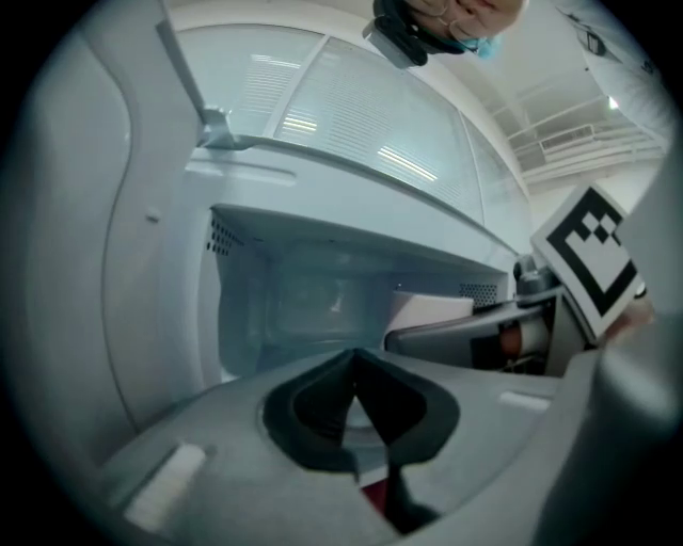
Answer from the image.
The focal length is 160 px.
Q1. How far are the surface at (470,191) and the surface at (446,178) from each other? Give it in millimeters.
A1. They're about 257 mm apart.

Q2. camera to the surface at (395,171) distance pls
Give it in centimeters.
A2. Depth: 50.2 cm.

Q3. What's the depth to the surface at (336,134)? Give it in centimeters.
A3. Roughly 41.6 cm.

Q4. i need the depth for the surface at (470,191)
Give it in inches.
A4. Estimated at 29.3 in.

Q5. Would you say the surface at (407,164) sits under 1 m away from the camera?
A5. Yes.

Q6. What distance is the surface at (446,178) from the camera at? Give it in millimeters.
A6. 643 mm, roughly.

